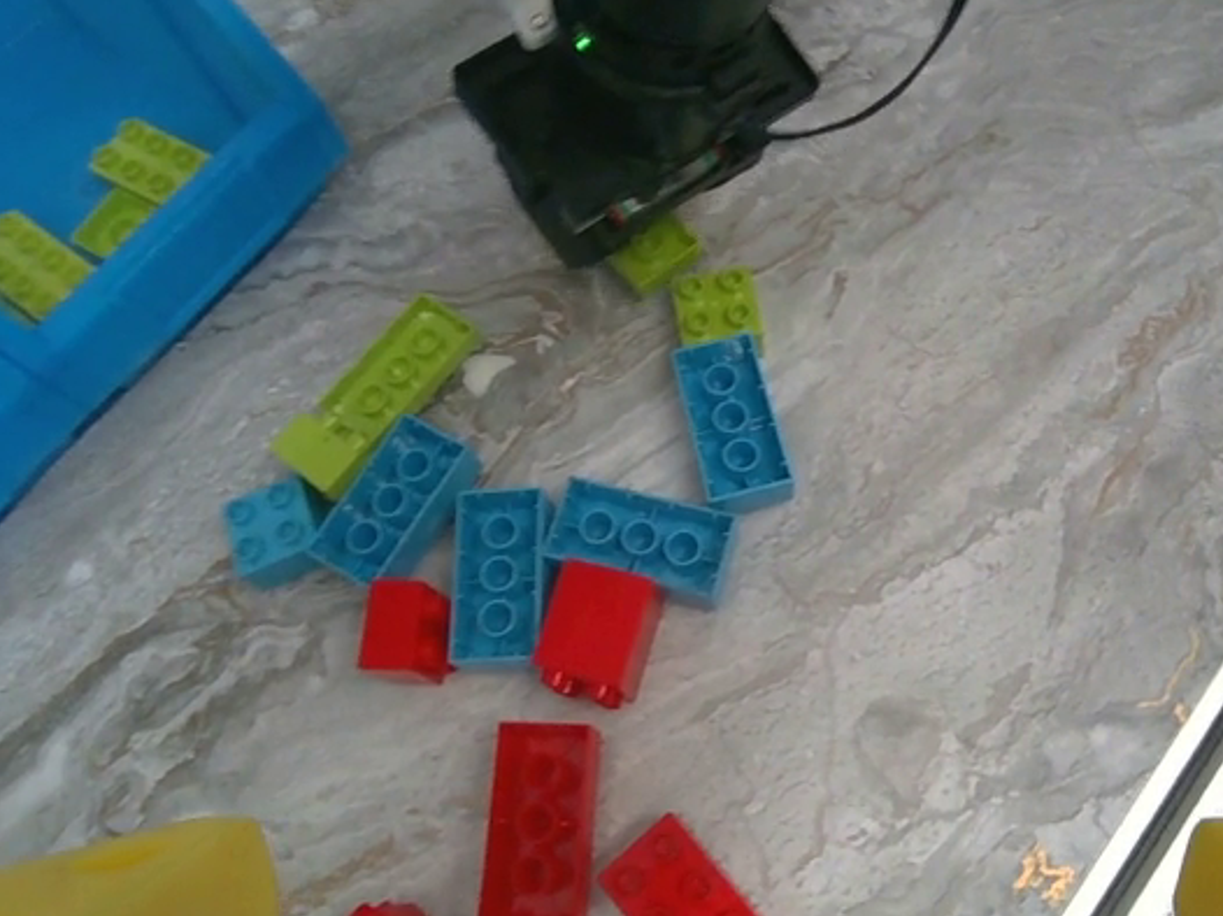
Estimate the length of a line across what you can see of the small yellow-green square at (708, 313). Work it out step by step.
Actual size ~ 3.2 cm
Edges: (676, 318), (759, 307)
Size in the image = sqrt((759 - 676)**2 + (318 - 307)**2) = 84 px
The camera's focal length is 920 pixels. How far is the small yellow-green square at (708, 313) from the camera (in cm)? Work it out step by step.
Depth = focal length * actual size / size in the image = 920 * 3.2 / 84 = 35.0 cm
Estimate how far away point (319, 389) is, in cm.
38.0
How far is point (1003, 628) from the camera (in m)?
0.323
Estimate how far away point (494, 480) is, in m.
0.360
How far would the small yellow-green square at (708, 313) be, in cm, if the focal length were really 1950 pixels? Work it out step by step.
Depth = focal length * actual size / size in the image = 1950 * 3.2 / 84 = 74.3 cm
